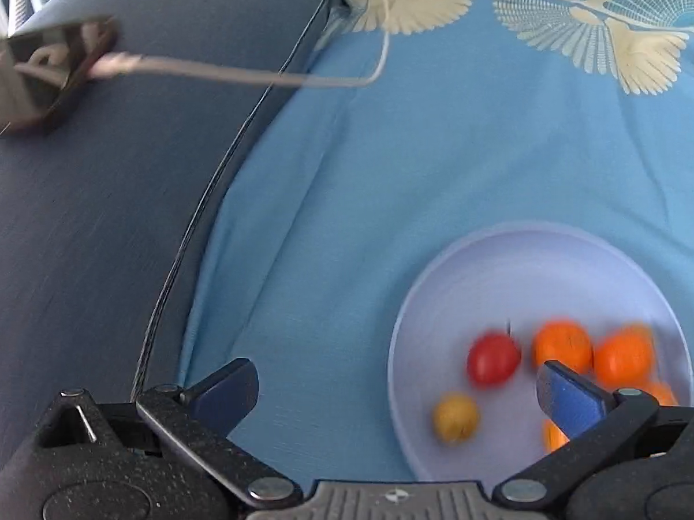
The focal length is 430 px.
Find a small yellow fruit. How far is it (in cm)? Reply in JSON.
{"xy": [455, 417], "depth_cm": 21.6}
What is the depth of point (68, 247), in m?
0.15
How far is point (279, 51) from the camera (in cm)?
31.4
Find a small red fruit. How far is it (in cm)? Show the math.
Pixel: (493, 357)
Edges: (471, 380), (512, 339)
Size in pixels = √((512 - 471)² + (380 - 339)²) = 58 px
True size ≈ 3.3 cm
Distance = focal length · true size / size in pixels = 430 · 3.3 / 58 = 24.5 cm
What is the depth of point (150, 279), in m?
0.20
